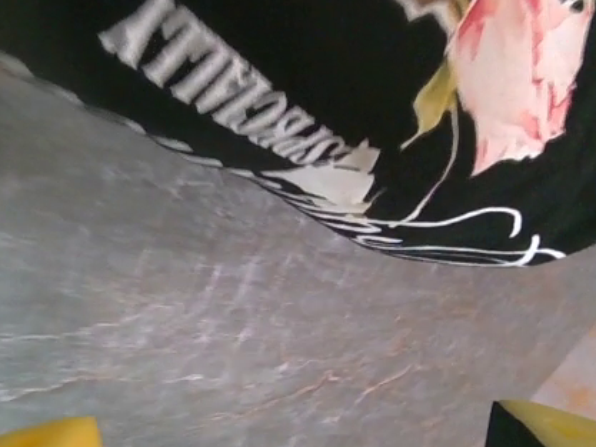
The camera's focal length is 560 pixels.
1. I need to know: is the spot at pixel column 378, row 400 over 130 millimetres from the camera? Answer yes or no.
yes
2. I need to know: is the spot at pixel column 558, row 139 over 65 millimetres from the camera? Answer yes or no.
yes
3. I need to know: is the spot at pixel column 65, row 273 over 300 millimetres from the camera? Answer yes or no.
no
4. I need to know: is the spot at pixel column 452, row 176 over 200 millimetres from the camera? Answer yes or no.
no
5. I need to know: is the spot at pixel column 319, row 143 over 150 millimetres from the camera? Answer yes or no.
no
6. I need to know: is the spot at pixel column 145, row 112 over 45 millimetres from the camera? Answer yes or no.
yes
